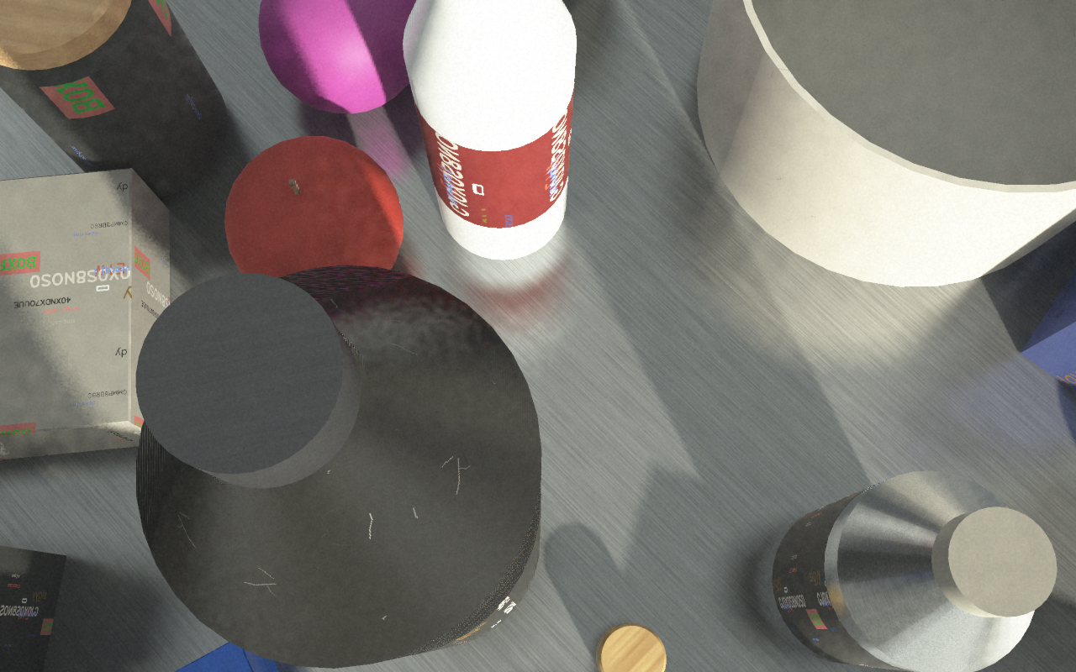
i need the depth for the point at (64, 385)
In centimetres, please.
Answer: Maybe 42.0 centimetres.
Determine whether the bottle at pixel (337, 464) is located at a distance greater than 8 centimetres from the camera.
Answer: yes
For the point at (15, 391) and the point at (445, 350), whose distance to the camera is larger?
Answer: The point at (15, 391) is the more distant one.
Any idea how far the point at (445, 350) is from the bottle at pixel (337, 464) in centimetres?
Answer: 4.5 centimetres
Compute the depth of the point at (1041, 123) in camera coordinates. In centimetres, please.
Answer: The depth is 50.0 centimetres.
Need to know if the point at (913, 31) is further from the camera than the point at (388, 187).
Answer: yes
